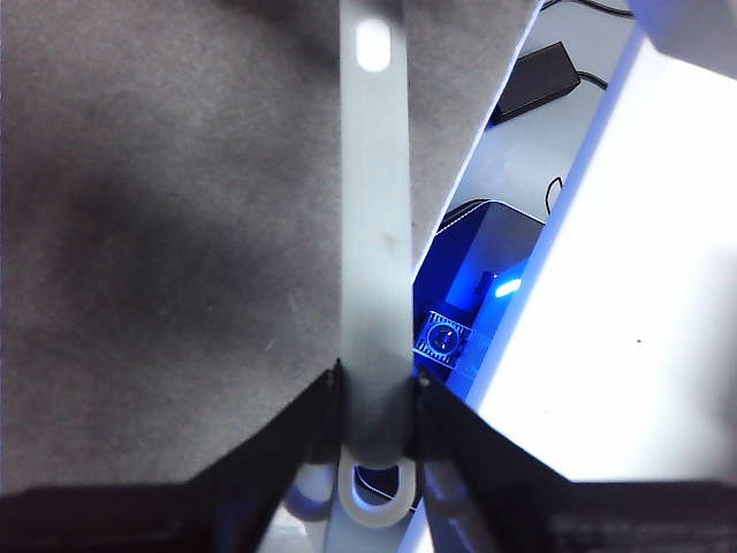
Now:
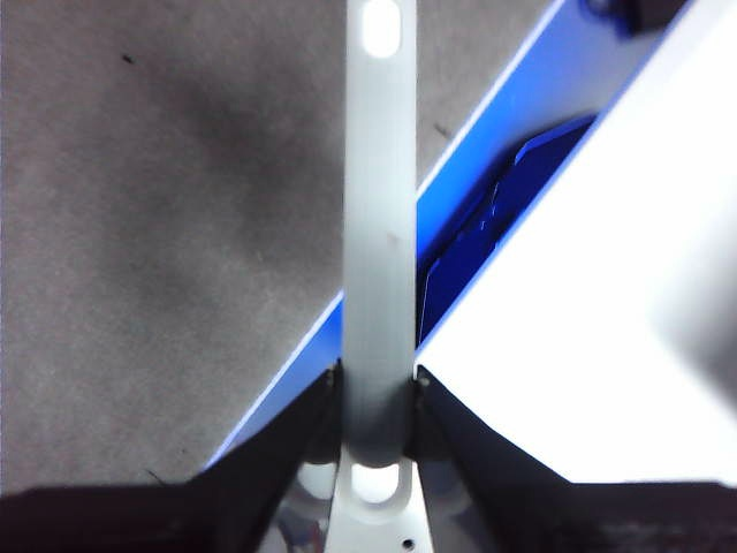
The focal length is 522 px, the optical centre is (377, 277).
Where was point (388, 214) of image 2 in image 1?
moved
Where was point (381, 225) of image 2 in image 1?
moved
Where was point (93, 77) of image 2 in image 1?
out of view
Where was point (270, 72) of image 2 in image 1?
[108, 394]
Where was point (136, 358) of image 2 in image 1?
out of view
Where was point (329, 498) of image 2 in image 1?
moved
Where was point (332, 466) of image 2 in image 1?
moved
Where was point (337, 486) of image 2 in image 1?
moved
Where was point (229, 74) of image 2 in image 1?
[58, 407]
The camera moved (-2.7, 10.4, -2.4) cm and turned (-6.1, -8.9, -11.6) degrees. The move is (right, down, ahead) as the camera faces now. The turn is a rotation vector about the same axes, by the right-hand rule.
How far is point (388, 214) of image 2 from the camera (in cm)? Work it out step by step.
Match in image 1: it moved, so can't triangulate
Estimated depth: about 11.4 cm
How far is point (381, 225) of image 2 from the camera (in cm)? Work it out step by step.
Match in image 1: it moved, so can't triangulate
Estimated depth: about 11.3 cm
